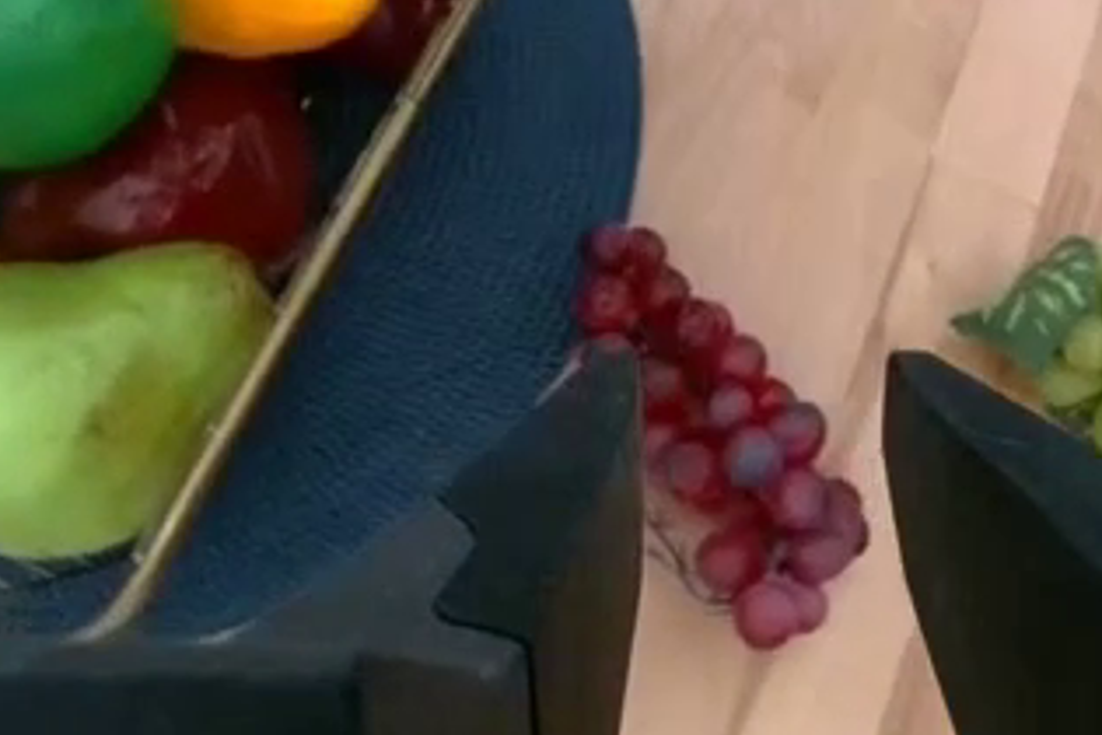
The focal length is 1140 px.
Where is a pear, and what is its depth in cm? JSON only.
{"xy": [54, 407], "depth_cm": 24.6}
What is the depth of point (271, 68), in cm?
33.0
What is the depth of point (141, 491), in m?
0.261
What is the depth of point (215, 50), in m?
0.300
